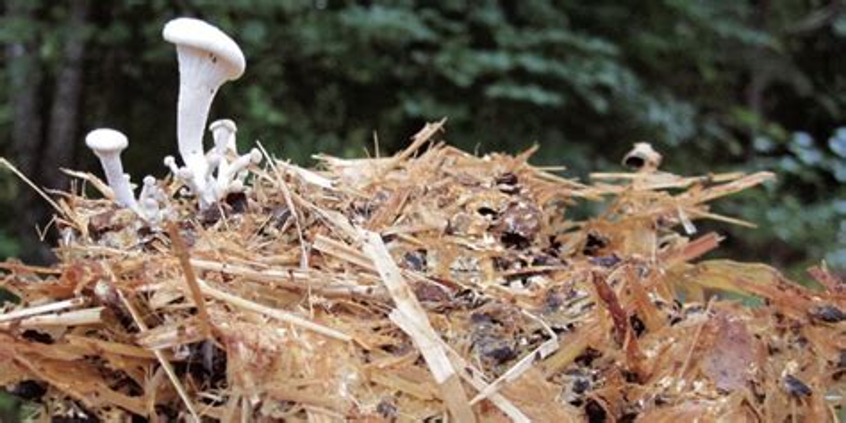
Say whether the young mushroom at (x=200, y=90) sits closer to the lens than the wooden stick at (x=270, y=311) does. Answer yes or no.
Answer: no
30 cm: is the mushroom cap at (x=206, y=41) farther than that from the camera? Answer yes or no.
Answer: yes
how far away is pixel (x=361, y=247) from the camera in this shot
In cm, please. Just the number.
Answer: 57.6
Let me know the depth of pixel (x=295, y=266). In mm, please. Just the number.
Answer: 562
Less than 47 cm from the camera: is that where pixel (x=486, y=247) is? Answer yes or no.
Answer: no
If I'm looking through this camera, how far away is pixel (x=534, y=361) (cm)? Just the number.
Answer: 54.2
